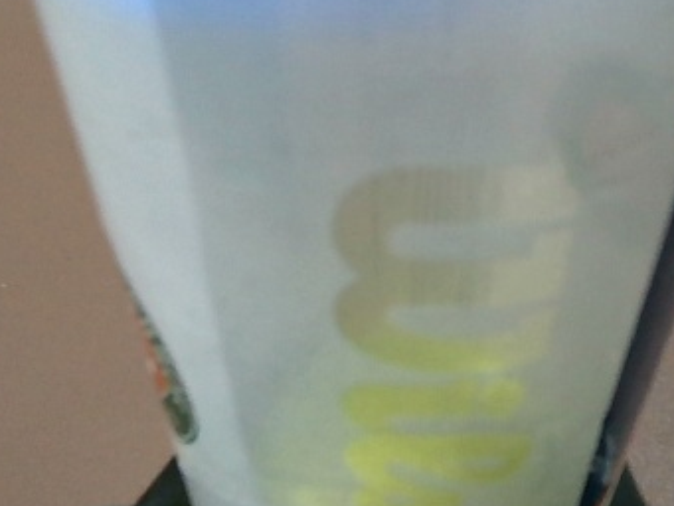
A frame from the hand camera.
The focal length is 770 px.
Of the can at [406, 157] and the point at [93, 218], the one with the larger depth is the point at [93, 218].
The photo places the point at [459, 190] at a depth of 6.8 centimetres.
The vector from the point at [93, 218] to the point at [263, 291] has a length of 20.2 centimetres.
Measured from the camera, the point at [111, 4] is 6.5 centimetres away.
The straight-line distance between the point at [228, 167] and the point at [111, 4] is 1.7 centimetres.
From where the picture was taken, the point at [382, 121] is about 6.6 centimetres away.
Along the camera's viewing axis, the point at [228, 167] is 7.1 centimetres out.
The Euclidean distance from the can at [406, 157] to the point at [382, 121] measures 0.4 centimetres.
